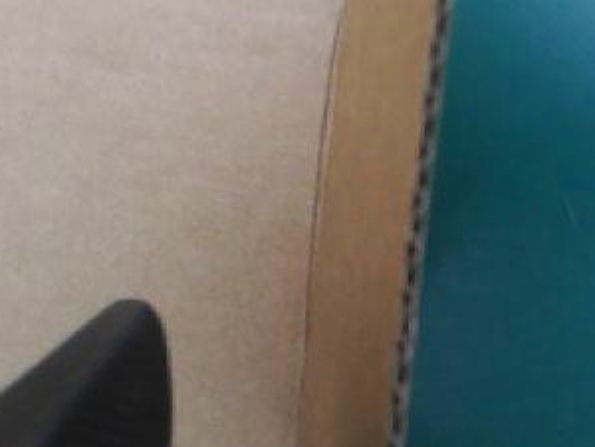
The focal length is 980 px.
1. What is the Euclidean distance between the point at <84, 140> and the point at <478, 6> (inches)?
3.0
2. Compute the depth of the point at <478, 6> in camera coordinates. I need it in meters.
0.162
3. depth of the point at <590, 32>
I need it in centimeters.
16.0
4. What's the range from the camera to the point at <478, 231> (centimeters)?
17.6
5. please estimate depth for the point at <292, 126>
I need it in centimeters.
17.6
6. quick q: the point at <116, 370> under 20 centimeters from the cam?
Yes.
